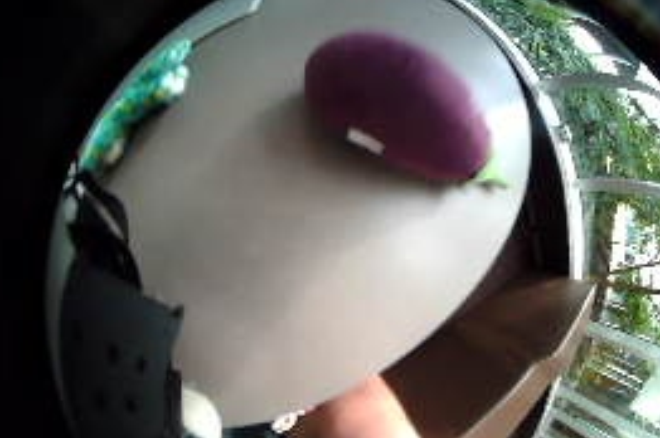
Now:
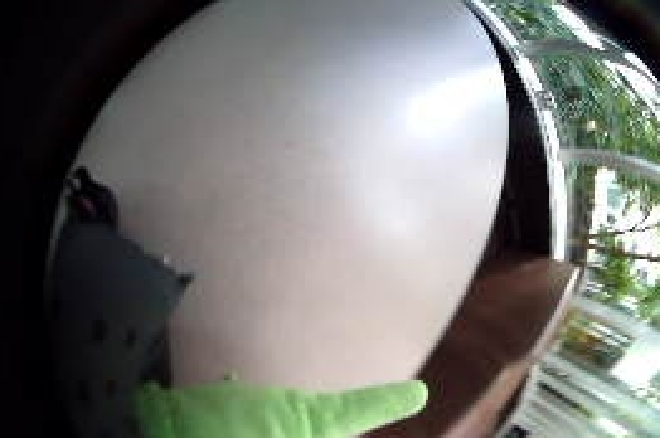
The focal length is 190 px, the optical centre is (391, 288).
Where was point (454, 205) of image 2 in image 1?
[502, 186]
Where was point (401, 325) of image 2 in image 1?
[478, 243]
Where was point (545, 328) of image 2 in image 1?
[563, 333]
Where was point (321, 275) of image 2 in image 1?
[450, 195]
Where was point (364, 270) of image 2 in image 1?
[466, 201]
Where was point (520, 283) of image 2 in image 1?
[540, 297]
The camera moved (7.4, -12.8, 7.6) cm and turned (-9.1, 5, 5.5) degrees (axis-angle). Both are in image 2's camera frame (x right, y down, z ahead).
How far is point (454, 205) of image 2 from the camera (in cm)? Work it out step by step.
Same point in image 1: (502, 186)
Lens distortion: too large to triangulate
Estimated depth ≈ 13.0 cm
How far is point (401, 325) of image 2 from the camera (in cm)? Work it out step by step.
Same point in image 1: (478, 243)
Lens distortion: small
Without the rotation = (478, 243) rotated by (9.1, -5, -5.5) degrees = (457, 204)
Parallax in y = 204 - 325 = -121 px
Pixels from centre = 204 - 288 = -84 px
Depth = (focal length · move down - pixels from centre · move ahead) / parallax = (190 · (-12.8) - (-84) · 7.6) / (-121) = (-2432 - (-638.4)) / (-121) = -1793.6 / (-121) = 14.8 cm
